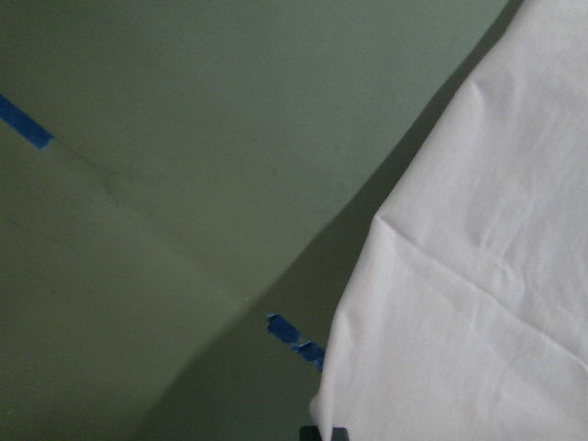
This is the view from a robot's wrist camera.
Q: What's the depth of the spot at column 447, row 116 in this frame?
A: Approximately 0.225 m
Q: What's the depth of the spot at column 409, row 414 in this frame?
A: Approximately 0.216 m
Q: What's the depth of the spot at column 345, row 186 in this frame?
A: Approximately 0.227 m
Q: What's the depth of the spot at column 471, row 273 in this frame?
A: Approximately 0.226 m
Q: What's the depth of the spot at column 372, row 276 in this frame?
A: Approximately 0.214 m
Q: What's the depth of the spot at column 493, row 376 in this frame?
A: Approximately 0.227 m
